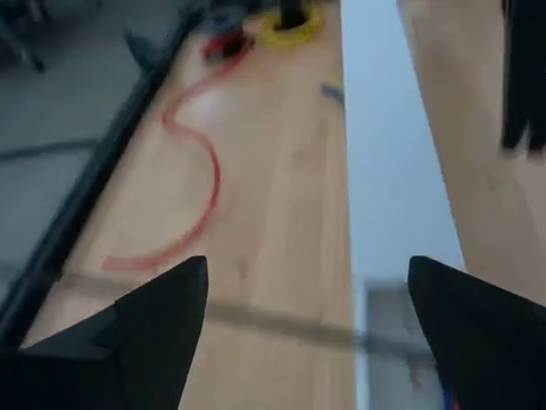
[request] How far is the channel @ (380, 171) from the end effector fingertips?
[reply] About 121 millimetres from the channel @ (380, 171).
